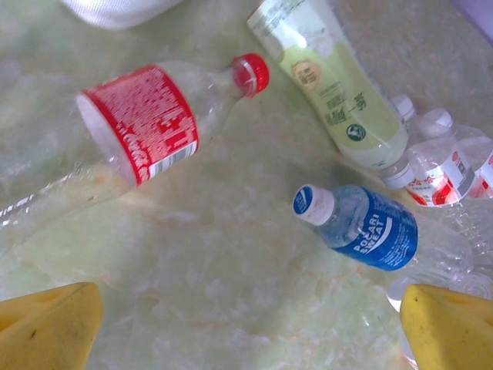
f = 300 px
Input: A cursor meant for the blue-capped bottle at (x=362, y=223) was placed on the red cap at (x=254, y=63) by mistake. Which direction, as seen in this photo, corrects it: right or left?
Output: right
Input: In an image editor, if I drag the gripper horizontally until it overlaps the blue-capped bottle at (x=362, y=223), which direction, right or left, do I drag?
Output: right
